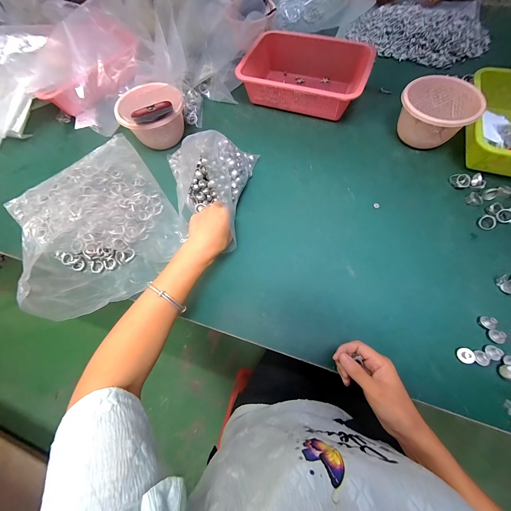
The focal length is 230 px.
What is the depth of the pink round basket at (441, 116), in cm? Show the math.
Opposite edges: (400, 111), (484, 111)
Real size ≈ 18.4 cm
Apparent size = 484 - 400 = 84 px
Depth = focal length × real size / apparent size = 230 × 18.4 / 84 = 50.4 cm
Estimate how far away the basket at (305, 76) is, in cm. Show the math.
Opposite edges: (240, 61), (365, 87)
Real size ≈ 32.9 cm
Apparent size = √((365 - 240)² + (87 - 61)²) = 128 px
Depth = focal length × real size / apparent size = 230 × 32.9 / 128 = 59.1 cm
